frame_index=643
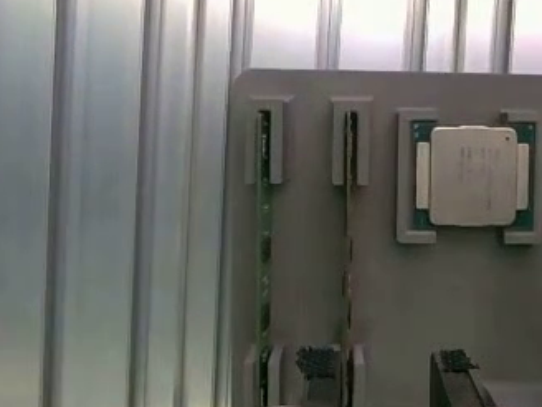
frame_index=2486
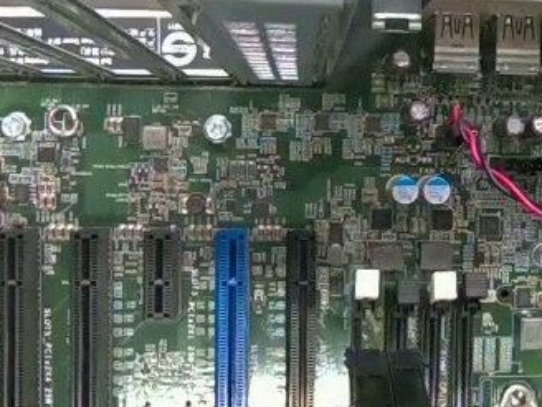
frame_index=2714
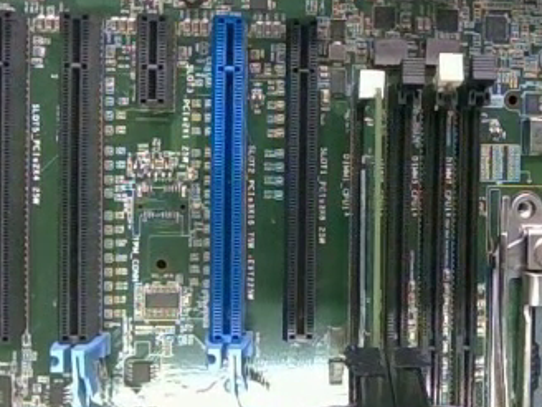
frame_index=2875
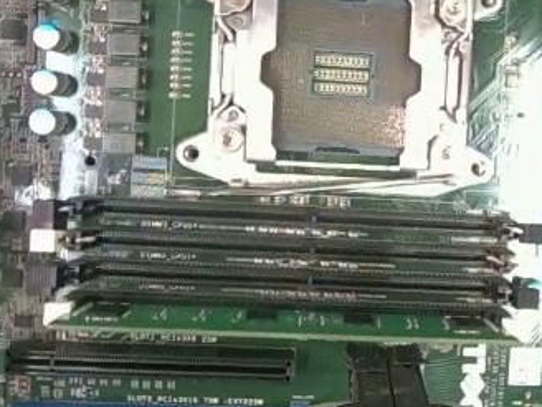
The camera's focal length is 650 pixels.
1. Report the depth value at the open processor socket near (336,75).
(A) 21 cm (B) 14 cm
(A) 21 cm
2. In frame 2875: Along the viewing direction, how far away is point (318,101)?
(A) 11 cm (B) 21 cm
(B) 21 cm
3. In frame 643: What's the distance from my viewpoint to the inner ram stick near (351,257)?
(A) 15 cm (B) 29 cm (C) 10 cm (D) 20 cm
(B) 29 cm
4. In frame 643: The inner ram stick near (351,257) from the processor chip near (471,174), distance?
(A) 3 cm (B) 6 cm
(B) 6 cm
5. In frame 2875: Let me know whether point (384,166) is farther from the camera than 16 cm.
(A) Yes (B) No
(A) Yes
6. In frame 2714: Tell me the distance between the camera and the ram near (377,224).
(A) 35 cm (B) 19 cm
(B) 19 cm
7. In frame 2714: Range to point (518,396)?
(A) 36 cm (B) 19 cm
(B) 19 cm
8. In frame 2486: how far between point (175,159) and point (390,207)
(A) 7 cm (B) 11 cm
(A) 7 cm
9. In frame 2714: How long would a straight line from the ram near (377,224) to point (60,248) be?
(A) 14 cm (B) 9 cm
(B) 9 cm
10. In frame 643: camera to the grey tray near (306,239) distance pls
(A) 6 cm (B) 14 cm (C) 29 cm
(C) 29 cm
